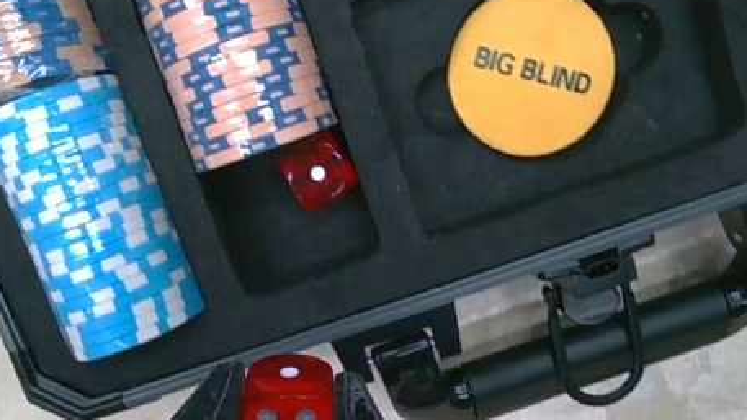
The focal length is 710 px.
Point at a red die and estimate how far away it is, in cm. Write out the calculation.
Position in the image: (286, 393)
Edges: (242, 411), (331, 411)
Apparent span = 331 - 242 = 89 px
Actual span ≈ 1.5 cm
Distance from the camera = focal length · actual span / apparent span = 710 · 1.5 / 89 = 12.0 cm
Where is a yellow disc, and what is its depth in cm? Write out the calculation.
Position in the image: (533, 59)
Edges: (448, 71), (615, 71)
Apparent span = 615 - 448 = 167 px
Actual span ≈ 4.8 cm
Distance from the camera = focal length · actual span / apparent span = 710 · 4.8 / 167 = 20.4 cm
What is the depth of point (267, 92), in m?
0.169
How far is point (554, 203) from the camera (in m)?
0.192
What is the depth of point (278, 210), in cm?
21.2
